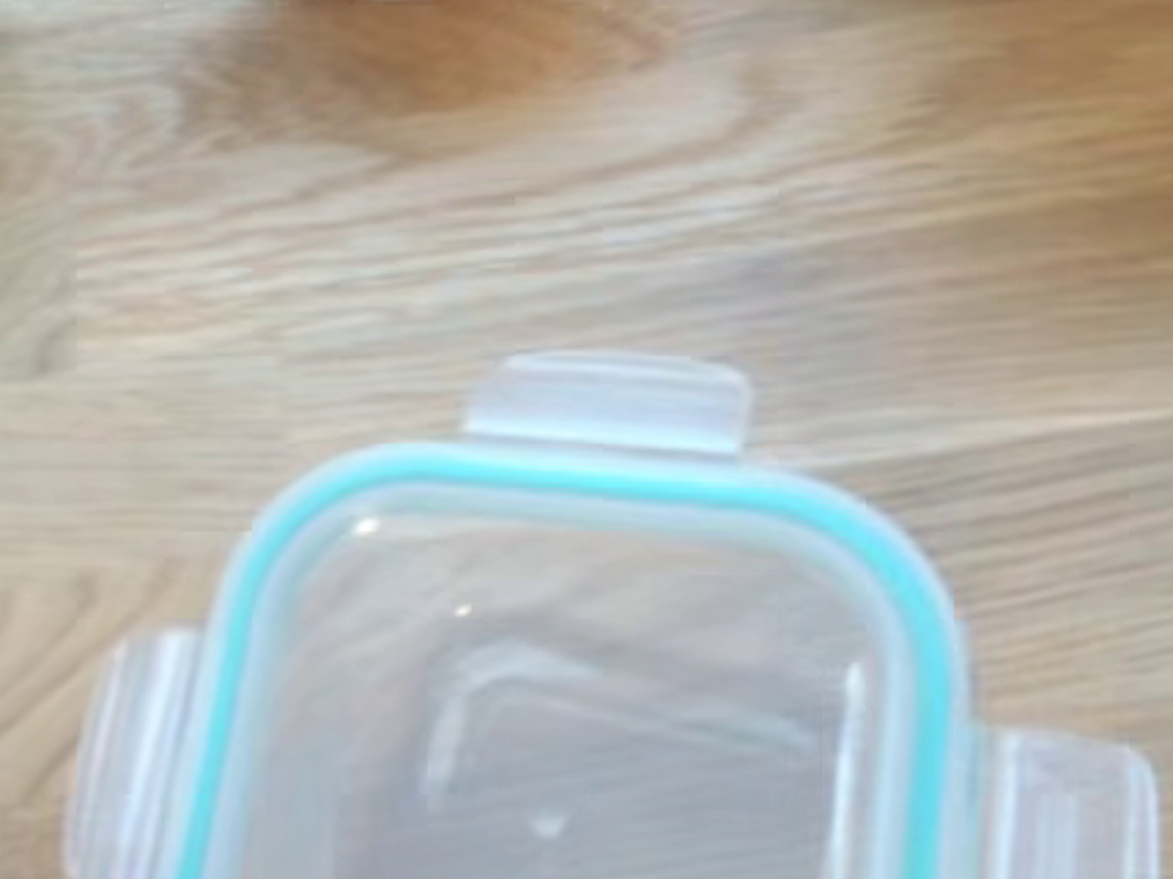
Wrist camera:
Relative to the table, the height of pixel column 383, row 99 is 0.0 cm.
